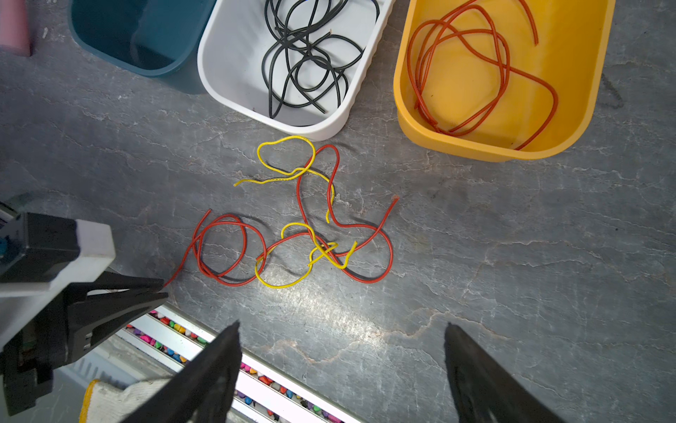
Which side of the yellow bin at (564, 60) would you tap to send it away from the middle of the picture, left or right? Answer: left
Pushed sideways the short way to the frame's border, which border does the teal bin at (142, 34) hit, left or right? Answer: left
